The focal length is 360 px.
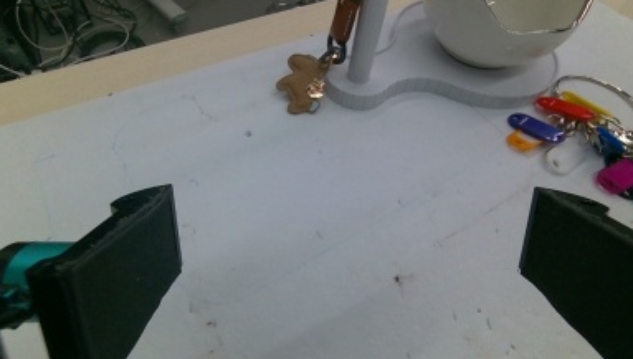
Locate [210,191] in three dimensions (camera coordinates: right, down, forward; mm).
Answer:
(-74, 8, 252)

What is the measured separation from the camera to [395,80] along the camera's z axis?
1.048 feet

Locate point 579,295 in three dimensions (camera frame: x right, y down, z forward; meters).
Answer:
(0.057, 0.025, 0.077)

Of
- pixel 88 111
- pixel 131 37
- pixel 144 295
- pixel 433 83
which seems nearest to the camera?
pixel 144 295

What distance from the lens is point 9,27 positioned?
1.136 meters

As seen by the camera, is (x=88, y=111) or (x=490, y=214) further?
(x=88, y=111)

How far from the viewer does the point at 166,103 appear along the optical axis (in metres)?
0.297

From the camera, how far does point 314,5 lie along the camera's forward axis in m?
0.443

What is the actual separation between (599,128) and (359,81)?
202 millimetres

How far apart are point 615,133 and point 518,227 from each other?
0.148 m

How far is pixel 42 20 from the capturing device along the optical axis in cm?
128.3

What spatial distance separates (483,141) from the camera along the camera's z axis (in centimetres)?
30.5

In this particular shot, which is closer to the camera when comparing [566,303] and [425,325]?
[566,303]

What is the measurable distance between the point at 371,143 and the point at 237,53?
18.1 cm

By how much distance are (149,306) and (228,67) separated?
291 millimetres

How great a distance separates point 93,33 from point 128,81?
50.07 inches

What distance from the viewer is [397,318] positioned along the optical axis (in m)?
0.213

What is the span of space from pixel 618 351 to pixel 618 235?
22mm

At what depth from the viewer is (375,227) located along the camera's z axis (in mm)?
247

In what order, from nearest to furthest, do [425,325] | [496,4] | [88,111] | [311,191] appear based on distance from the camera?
[425,325] < [311,191] < [88,111] < [496,4]

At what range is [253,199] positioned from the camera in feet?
0.825

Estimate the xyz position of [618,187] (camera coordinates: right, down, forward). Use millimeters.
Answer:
(239, 7, 282)

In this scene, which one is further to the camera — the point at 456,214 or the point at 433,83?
the point at 433,83
